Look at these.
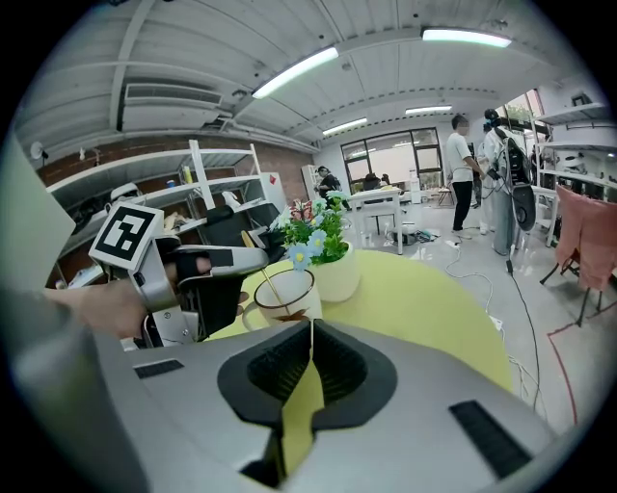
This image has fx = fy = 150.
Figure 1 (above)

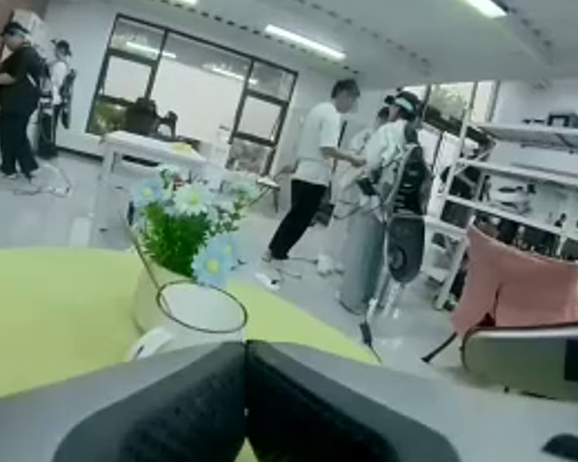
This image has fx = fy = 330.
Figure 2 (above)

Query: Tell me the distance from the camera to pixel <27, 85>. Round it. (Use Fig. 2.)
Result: 8 ft
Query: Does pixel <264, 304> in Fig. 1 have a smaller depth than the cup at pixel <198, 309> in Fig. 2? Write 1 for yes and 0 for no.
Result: 1
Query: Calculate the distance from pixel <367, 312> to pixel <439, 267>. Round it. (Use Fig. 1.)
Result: 6 ft
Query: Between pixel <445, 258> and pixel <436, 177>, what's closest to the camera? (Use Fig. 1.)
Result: Pixel <445, 258>
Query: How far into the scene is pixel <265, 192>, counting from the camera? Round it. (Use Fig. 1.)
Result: 8 ft
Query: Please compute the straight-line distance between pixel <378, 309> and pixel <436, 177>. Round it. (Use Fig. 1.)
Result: 21 ft
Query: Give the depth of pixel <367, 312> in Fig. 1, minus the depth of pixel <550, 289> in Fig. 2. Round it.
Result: -4 ft
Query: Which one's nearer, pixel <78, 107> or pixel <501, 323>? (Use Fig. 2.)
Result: Pixel <501, 323>
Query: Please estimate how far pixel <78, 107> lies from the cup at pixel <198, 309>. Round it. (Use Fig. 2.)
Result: 18 ft
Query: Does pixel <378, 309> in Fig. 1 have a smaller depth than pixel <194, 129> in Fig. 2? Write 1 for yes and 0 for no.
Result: 1
